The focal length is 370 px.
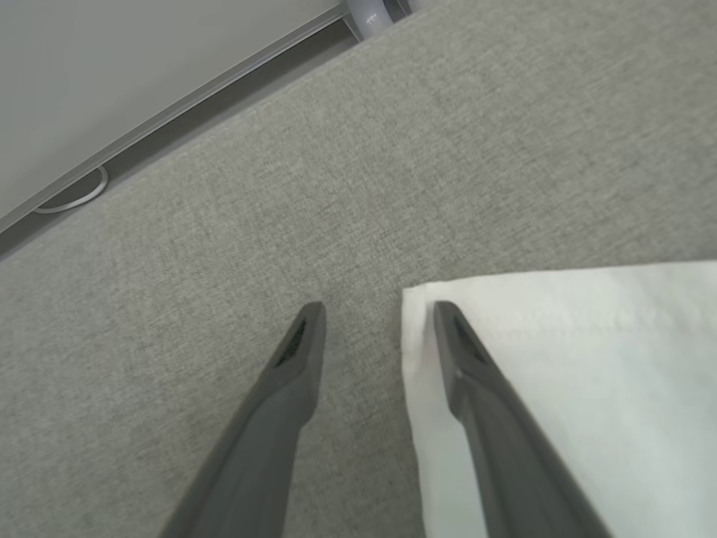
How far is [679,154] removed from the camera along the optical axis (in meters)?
0.100

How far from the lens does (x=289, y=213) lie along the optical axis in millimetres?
117

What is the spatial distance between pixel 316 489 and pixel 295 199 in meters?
0.085

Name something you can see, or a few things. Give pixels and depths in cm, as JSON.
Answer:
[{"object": "white sleeve", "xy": [659, 373], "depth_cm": 8.5}]

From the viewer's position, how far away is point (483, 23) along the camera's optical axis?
122mm

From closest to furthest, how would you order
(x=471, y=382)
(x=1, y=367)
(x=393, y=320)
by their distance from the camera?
(x=471, y=382) → (x=393, y=320) → (x=1, y=367)

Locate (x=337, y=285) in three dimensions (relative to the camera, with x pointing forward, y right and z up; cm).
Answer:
(10.9, -0.6, -0.5)

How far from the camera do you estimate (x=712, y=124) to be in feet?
0.329

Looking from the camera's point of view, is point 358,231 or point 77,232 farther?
point 77,232

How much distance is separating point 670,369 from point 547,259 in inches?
1.66

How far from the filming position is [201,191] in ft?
0.413

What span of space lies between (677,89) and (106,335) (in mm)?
196

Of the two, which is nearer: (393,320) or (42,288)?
(393,320)

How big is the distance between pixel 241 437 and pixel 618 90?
0.460 ft

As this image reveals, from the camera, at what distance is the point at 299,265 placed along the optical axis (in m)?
0.113

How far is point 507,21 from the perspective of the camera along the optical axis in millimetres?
121

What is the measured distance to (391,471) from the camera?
9.6 centimetres

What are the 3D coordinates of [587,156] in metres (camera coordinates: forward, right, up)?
(0.104, 0.069, 0.034)
